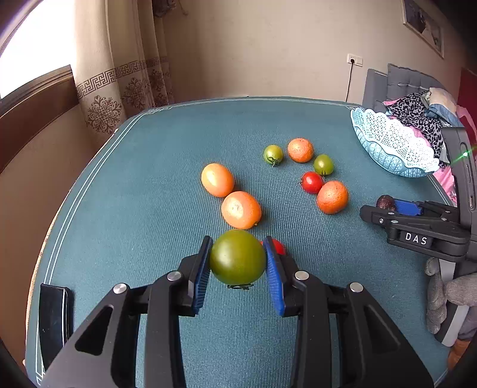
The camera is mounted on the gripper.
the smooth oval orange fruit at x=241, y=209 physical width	3.7 cm
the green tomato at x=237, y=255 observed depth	9.8 cm
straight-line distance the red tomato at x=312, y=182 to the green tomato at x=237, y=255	15.7 cm
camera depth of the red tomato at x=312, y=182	21.4 cm
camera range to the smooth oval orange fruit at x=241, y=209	18.1 cm
